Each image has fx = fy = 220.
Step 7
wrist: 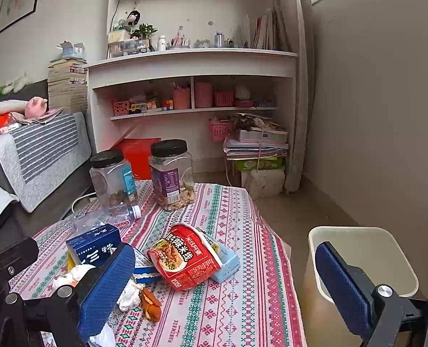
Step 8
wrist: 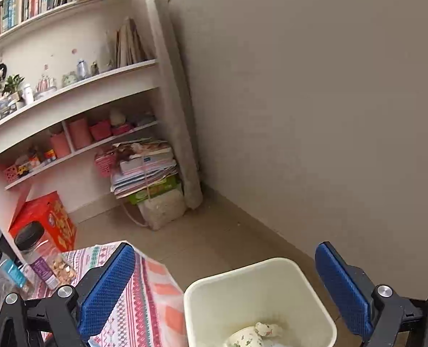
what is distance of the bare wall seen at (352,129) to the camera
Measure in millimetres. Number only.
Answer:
363
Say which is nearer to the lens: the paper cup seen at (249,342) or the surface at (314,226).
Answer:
paper cup seen at (249,342)
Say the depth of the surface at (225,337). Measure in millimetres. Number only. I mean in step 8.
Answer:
448
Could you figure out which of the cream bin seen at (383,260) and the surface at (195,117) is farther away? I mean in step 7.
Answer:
surface at (195,117)
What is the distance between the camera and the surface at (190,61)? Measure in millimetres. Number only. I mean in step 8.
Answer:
848
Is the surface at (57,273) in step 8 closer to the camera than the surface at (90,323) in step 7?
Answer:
nope
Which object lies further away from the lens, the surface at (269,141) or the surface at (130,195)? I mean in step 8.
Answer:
surface at (130,195)
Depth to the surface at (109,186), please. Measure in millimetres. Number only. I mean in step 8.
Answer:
1282
